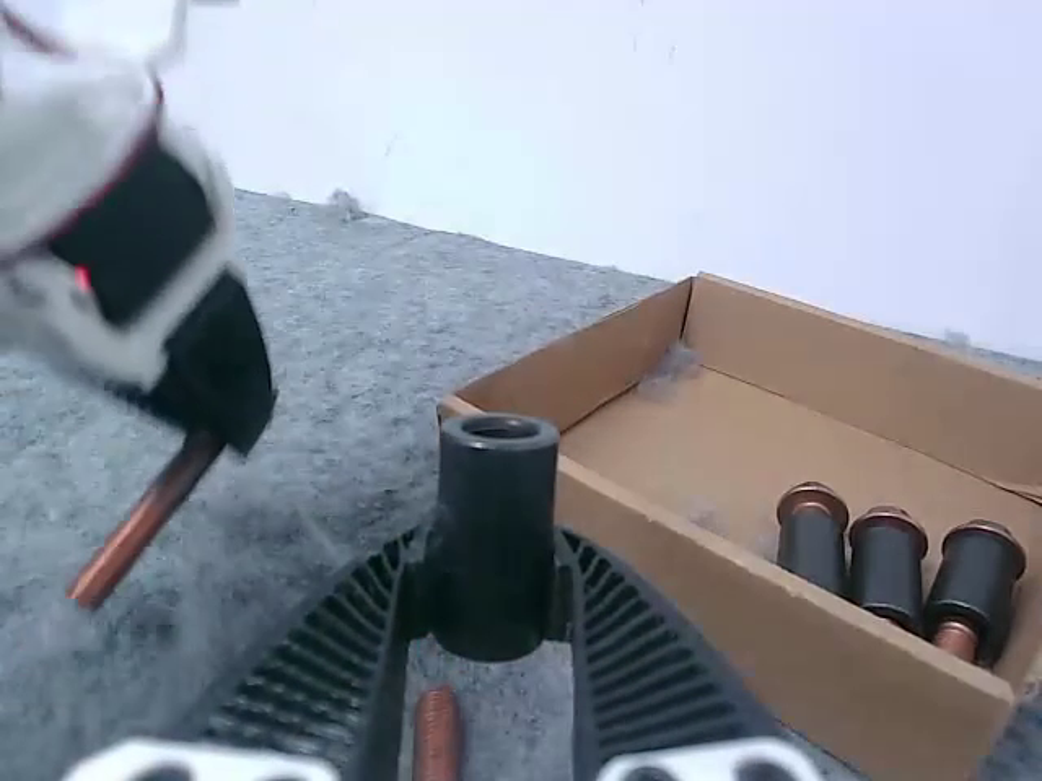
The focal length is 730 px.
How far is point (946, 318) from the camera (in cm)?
40.2
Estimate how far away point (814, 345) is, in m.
0.300
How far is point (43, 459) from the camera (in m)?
0.248
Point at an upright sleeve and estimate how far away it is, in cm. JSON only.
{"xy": [494, 513], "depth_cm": 10.9}
